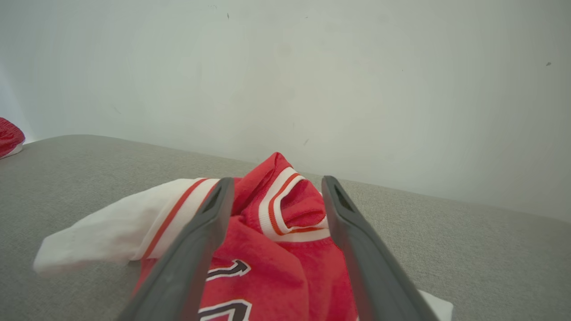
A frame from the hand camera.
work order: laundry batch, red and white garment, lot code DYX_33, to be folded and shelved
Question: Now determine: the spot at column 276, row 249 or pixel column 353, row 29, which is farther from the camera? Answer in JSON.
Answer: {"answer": "pixel column 353, row 29"}

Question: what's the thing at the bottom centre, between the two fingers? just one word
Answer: clothing

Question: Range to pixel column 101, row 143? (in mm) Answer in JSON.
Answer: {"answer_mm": 422}

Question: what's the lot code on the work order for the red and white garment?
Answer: the lot code is DYX_33.

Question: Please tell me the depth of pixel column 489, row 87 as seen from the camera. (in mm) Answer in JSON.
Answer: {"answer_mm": 350}

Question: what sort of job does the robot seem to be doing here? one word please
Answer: folding

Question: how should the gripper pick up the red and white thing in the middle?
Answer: pinch a raised fold gently

